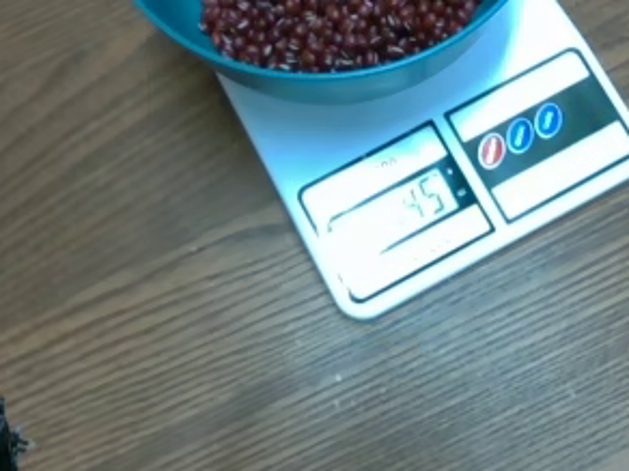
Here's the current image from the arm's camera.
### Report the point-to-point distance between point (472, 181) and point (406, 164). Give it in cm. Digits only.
3.0

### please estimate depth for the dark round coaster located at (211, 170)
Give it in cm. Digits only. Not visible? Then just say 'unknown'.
unknown

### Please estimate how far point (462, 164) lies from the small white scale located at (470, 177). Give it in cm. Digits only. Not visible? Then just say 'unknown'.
0.7

